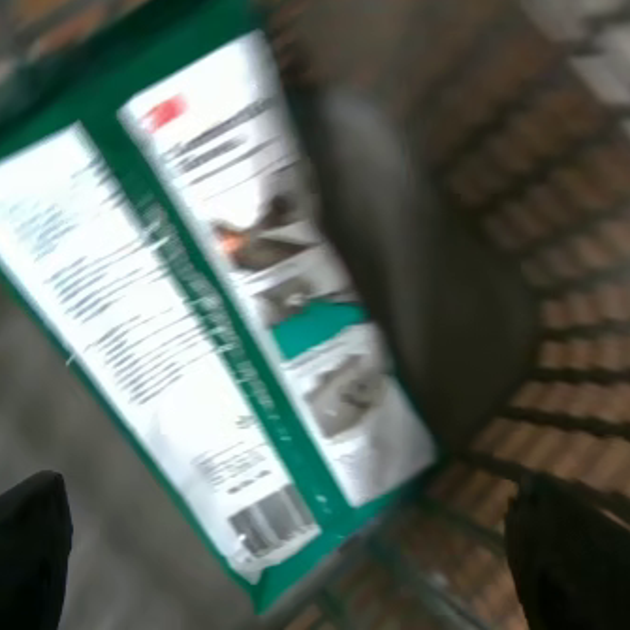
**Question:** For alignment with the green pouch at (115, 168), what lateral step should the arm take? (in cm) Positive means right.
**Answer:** -6.4

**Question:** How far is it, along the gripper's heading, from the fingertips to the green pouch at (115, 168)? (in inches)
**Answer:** 6.2

